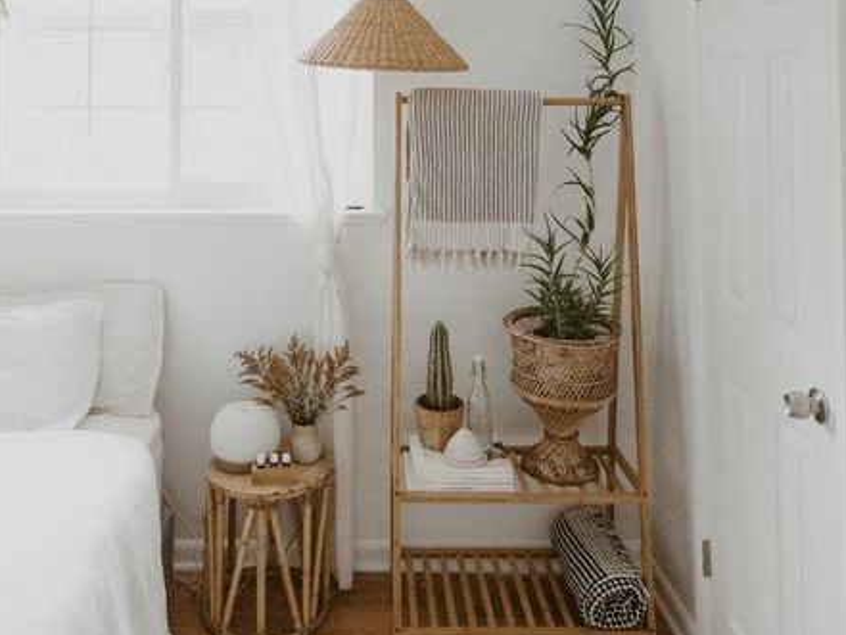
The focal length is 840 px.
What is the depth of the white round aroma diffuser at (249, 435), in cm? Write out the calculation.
Edges: (209, 435), (281, 435)
Real span ≈ 21.3 cm
Span in pixels = 281 − 209 = 72 px
Depth = focal length × real span ÷ span in pixels = 840 × 21.3 ÷ 72 = 248.5 cm
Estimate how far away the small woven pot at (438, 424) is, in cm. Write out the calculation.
Edges: (425, 396), (425, 449)
Real span ≈ 15.4 cm
Span in pixels = 449 − 396 = 53 px
Depth = focal length × real span ÷ span in pixels = 840 × 15.4 ÷ 53 = 244.1 cm
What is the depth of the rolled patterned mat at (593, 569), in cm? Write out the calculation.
Edges: (577, 506), (621, 631)
Real span ≈ 36.6 cm
Span in pixels = √((621 − 577)² + (631 − 506)²) = 133 px
Depth = focal length × real span ÷ span in pixels = 840 × 36.6 ÷ 133 = 231.2 cm
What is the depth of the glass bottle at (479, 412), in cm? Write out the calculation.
Edges: (481, 356), (485, 453)
Real span ≈ 28.9 cm
Span in pixels = √((485 − 481)² + (453 − 356)²) = 97 px
Depth = focal length × real span ÷ span in pixels = 840 × 28.9 ÷ 97 = 250.3 cm
